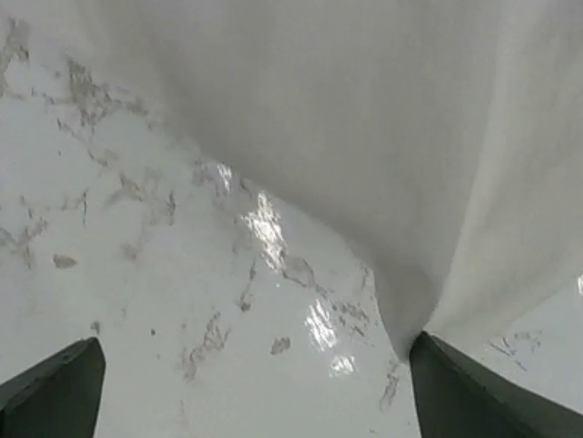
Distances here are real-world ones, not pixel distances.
The direct distance between point column 260, row 159 and point column 381, row 30 works out to sixty-six millimetres.
Relative to the camera, point column 260, row 159 sits at a depth of two hundred forty-two millimetres.
Point column 381, row 30 sits two hundred twenty-eight millimetres from the camera.
From where the picture was taken, point column 27, row 172 is about two hundred fifty millimetres away.
As for point column 221, row 301 and point column 197, row 9, the farther away is point column 221, row 301.
A string stretched from point column 221, row 301 to point column 6, row 76 would measure one hundred twenty-eight millimetres.
Relative to the camera, point column 6, row 76 sits at a depth of two hundred forty millimetres.
